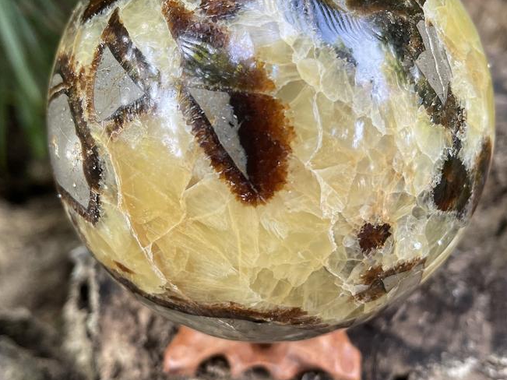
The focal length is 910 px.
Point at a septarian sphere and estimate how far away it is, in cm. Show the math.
Location: (269, 121)
Edge pixels: (51, 97), (490, 140)
Size in the image = √((490 − 51)² + (140 − 97)²) = 441 px
Actual size ≈ 8.9 cm
Depth = focal length × actual size / size in the image = 910 × 8.9 / 441 = 18.4 cm
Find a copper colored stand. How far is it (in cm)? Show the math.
Location: (267, 356)
Edge pixels: (165, 352), (360, 359)
Size in the image = √((360 − 165)² + (359 − 352)²) = 195 px
Actual size ≈ 5.1 cm
Depth = focal length × actual size / size in the image = 910 × 5.1 / 195 = 23.8 cm
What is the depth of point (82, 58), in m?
0.190
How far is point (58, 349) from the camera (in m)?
0.255
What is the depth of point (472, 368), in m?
0.229
